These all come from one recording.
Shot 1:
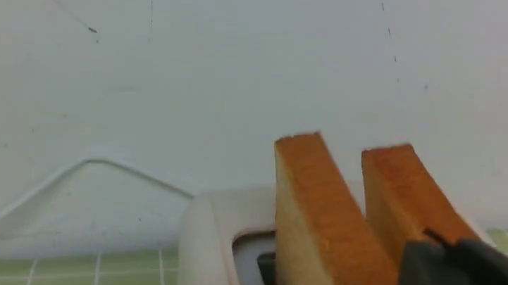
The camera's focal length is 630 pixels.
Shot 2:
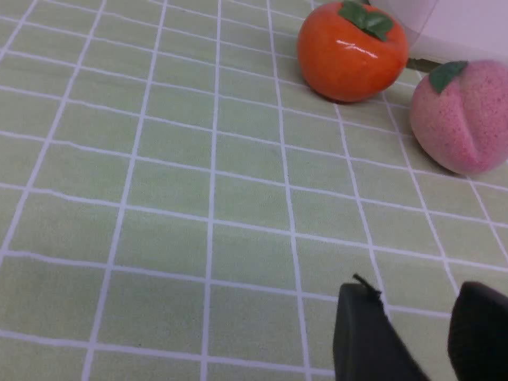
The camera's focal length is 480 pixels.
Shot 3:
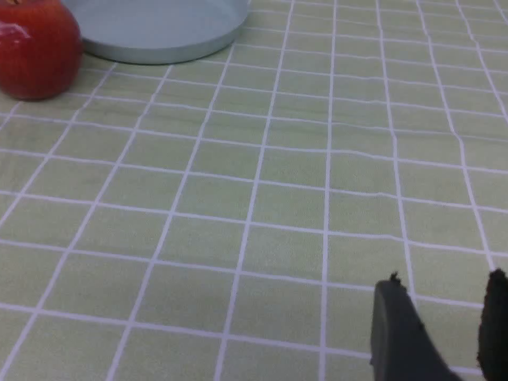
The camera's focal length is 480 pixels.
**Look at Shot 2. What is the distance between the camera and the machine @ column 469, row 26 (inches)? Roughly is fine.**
16 inches

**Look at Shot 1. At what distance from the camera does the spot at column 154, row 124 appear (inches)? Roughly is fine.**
18 inches

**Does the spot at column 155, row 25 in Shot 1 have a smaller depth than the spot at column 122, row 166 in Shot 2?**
no

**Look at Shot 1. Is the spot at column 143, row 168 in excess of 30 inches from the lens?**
no

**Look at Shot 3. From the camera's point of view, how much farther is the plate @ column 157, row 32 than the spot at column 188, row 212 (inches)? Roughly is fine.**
7 inches

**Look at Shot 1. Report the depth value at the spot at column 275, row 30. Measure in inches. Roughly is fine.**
17 inches

